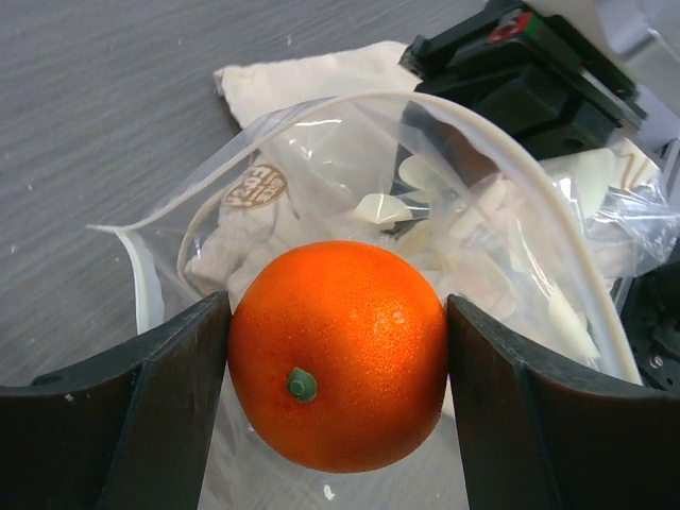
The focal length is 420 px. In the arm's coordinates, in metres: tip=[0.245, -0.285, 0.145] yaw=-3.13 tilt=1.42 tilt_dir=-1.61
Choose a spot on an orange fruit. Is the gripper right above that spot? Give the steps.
Orange fruit: pixel (338, 350)
Spot straight below the gripper: (334, 304)
Gap right in the picture: about -0.008 m
Gap up in the picture: about -0.027 m
Picture right, in the arm's axes = (cos(yaw), sin(yaw)) = (cos(-3.13), sin(-3.13)) = (-1.000, -0.012)
Picture up, in the arm's axes = (-sin(yaw), cos(yaw)) = (0.012, -1.000)
Move = gap right * picture right + gap up * picture up = -0.008 * (-1.000, -0.012) + (-0.027) * (0.012, -1.000) = (0.008, 0.027) m
Target = tip + move = (0.245, -0.285) + (0.008, 0.027) = (0.253, -0.258) m
Distance to move = sqrt(0.008^2 + 0.027^2) = 0.028 m
Lined up (within 0.02 m)? 0.028 >= 0.02, so no
